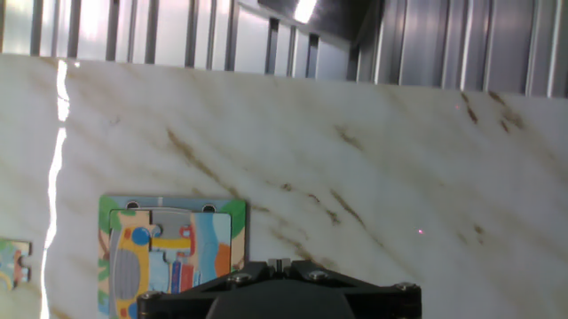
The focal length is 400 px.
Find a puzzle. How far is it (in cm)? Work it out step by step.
Position in the image: (14, 249)
Opposite edges: (15, 241), (15, 287)
Apparent size = 287 - 241 = 46 px
True size ≈ 4.8 cm
Distance from the camera = focal length · true size / apparent size = 400 · 4.8 / 46 = 41.7 cm
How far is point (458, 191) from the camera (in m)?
0.380
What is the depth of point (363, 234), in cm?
38.8
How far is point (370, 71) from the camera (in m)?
0.385
